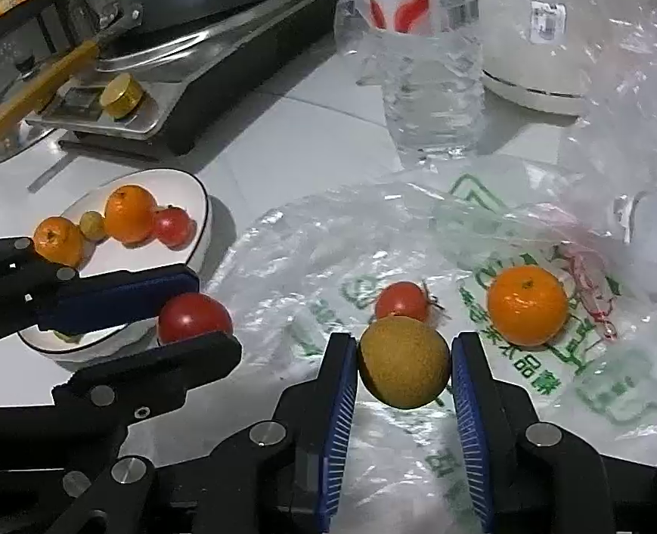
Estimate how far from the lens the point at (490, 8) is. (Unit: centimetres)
About 31.4 cm
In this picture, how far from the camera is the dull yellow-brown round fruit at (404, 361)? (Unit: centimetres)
About 11.4 cm
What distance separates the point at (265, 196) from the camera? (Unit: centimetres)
About 35.4 cm
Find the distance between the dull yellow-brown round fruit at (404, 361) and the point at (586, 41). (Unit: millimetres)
About 310 mm
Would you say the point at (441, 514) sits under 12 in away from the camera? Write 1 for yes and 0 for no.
1
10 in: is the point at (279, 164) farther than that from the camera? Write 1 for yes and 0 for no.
1
